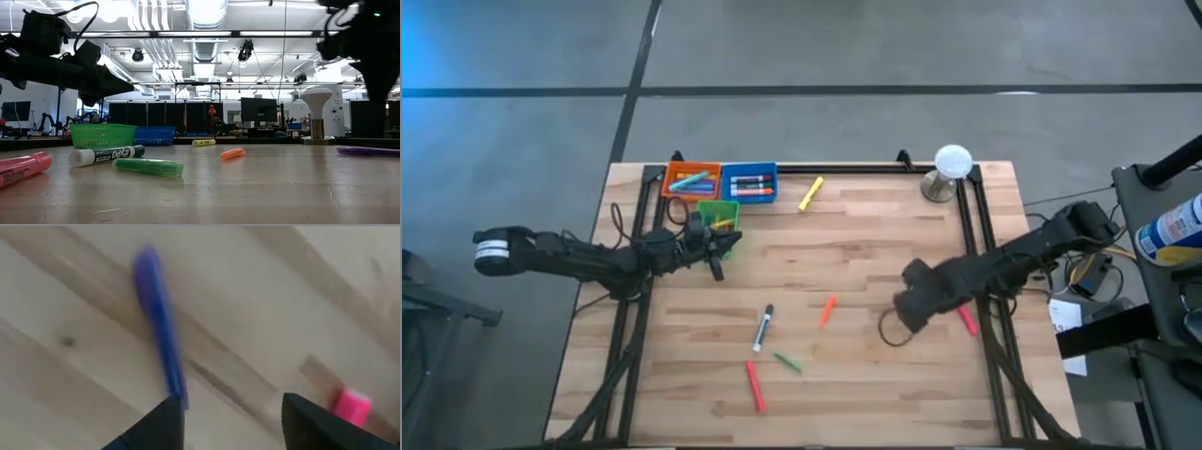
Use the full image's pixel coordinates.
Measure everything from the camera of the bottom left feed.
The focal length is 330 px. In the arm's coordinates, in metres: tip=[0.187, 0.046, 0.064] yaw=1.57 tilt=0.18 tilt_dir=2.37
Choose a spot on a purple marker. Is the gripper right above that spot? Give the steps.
Purple marker: pixel (159, 326)
Spot straight below the gripper: (211, 356)
Gap right in the picture ≈ -0.028 m
Gap up in the picture ≈ 0.017 m
Picture right, in the arm's axes = (cos(yaw), sin(yaw)) = (cos(1.57), sin(1.57)) = (0.001, 1.000)
Picture up, in the arm's axes = (-sin(yaw), cos(yaw)) = (-1.000, 0.001)
Move = gap right × picture right + gap up × picture up = -0.028 × (0.001, 1.000) + 0.017 × (-1.000, 0.001) = (-0.017, -0.028) m
New position = tip + move = (0.187, 0.046) + (-0.017, -0.028) = (0.170, 0.018) m
Distance to move = √((-0.017)² + (-0.028)²) = 0.033 m
Lined up (within 0.02 m)? 0.033 ≥ 0.02, so no
